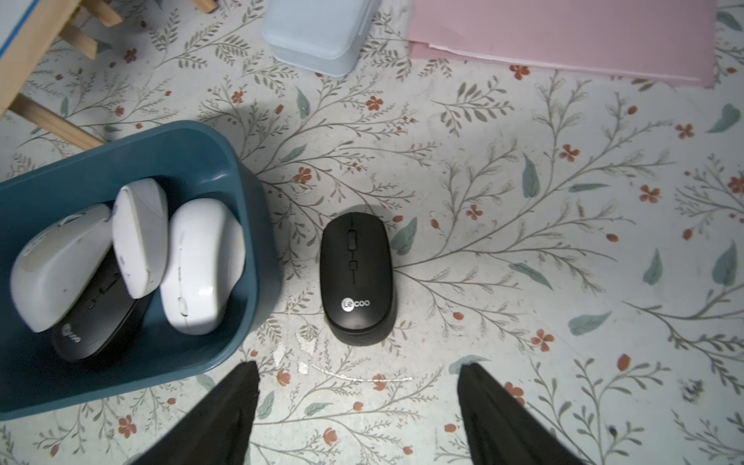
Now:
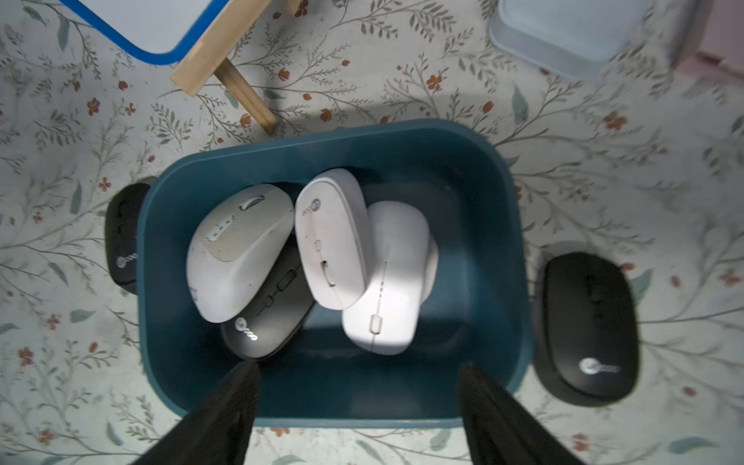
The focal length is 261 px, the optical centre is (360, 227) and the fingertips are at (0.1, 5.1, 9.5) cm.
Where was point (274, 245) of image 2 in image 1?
[90, 253]
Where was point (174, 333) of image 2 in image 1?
[7, 351]
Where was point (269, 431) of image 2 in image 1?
[117, 433]
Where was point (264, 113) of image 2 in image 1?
[90, 143]
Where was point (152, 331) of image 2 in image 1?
out of view
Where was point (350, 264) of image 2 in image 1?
[135, 252]
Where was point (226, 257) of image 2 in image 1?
[32, 267]
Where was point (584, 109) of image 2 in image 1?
[351, 98]
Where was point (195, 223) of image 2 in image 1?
[20, 246]
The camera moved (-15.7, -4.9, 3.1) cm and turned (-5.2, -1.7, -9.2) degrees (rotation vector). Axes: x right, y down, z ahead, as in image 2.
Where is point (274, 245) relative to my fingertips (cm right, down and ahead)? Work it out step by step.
Same point in image 1: (90, 253)
Lens distortion: small
Corrected for the turn = (90, 253) rotated by (5.2, 1.7, 9.2) degrees = (106, 187)
Disparity in x = 106 - 274 = -168 px
Pixels from centre = 106 - 360 = -254 px
Depth = (focal length * move right - pixels from centre * move ahead) / disparity = (261 * (-15.7) - (-254) * 3.1) / (-168) = (-4097.7 - (-787.4)) / (-168) = -3310.3 / (-168) = 19.7 cm
Right of the camera ~ -6.5 cm
Down from the camera ~ 1.2 cm
Offset = (right, down, depth) - fingertips = (-6.5, 1.2, 19.7) - (0.1, 5.1, 9.5) = (-6.6, -3.9, 10.2) cm
Would the fingertips close on that exact spot? no
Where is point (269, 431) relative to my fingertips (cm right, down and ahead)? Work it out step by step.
Same point in image 1: (117, 433)
Lens distortion: small
Corrected for the turn = (117, 433) rotated by (5.2, 1.7, 9.2) degrees = (119, 356)
Disparity in x = 119 - 269 = -150 px
Pixels from centre = 119 - 360 = -241 px
Depth = (focal length * move right - pixels from centre * move ahead) / disparity = (261 * (-15.7) - (-241) * 3.1) / (-150) = (-4097.7 - (-747.1)) / (-150) = -3350.6 / (-150) = 22.3 cm
Right of the camera ~ -7.8 cm
Down from the camera ~ 16.2 cm
Offset = (right, down, depth) - fingertips = (-7.8, 16.2, 22.3) - (0.1, 5.1, 9.5) = (-7.9, 11.1, 12.8) cm
Would the fingertips close on that exact spot? no
